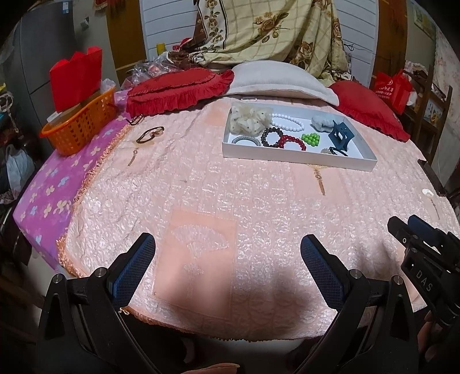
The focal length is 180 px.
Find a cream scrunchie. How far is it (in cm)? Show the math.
Location: (250, 117)
Edge pixels: (229, 116), (271, 123)
Apparent span = sqrt((271 - 229)^2 + (123 - 116)^2) = 43 px
True span: about 9.6 cm
Distance = focal length * true span / apparent span = 180 * 9.6 / 43 = 40.2 cm
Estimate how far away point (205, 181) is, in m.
0.290
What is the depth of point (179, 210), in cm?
25.4
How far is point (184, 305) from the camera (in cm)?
16.5
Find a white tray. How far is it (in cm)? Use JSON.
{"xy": [299, 157], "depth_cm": 30.2}
